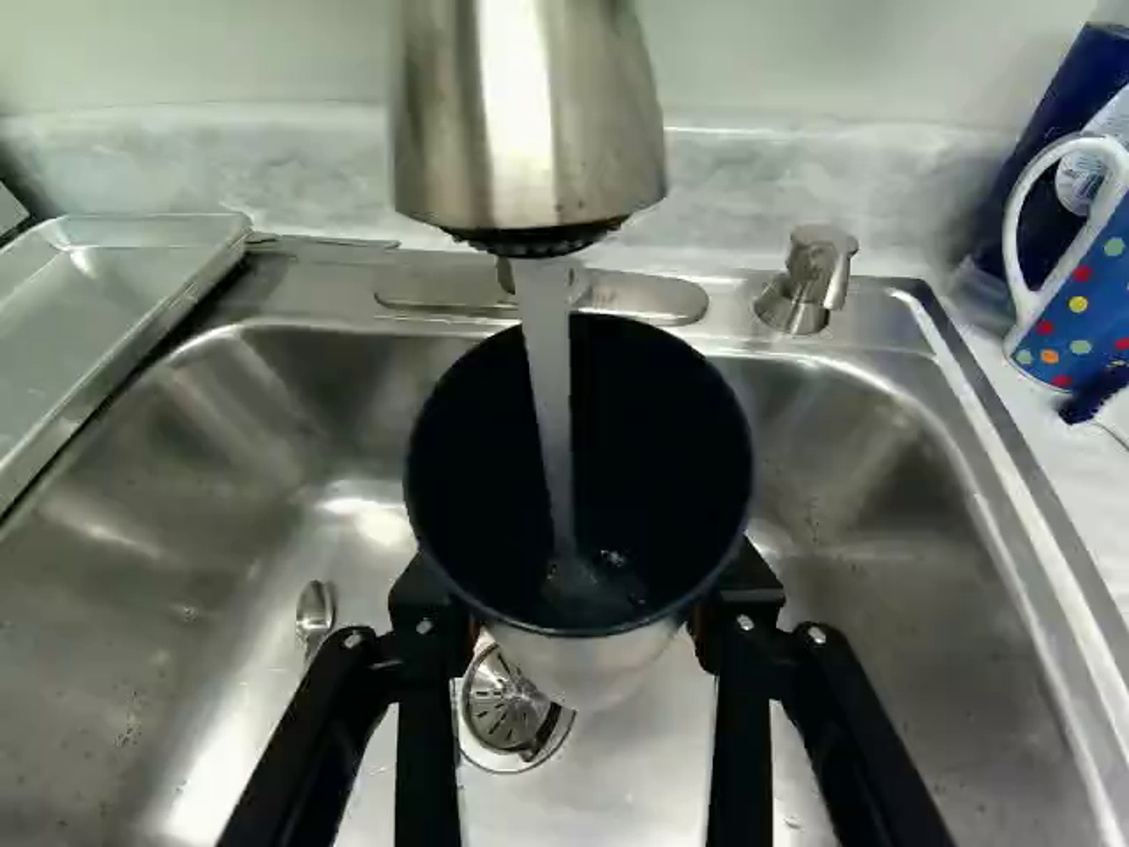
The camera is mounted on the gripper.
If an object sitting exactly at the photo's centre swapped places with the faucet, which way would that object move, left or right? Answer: Right
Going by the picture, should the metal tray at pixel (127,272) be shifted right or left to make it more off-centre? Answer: Left
